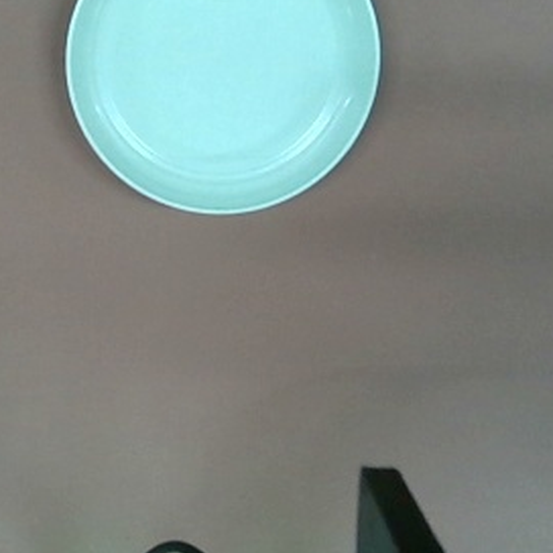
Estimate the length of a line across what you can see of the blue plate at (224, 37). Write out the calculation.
Physical size ~ 19.8 cm
Edges: (68, 57), (379, 57)
Size in the image = 379 - 68 = 311 px
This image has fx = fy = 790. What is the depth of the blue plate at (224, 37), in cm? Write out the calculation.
Distance = focal length * physical size / size in the image = 790 * 19.8 / 311 = 50.3 cm
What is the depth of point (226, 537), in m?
0.669
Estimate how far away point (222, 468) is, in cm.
64.2
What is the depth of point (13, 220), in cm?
56.2
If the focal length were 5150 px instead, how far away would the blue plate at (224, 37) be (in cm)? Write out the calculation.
Distance = focal length * physical size / size in the image = 5150 * 19.8 / 311 = 327.9 cm
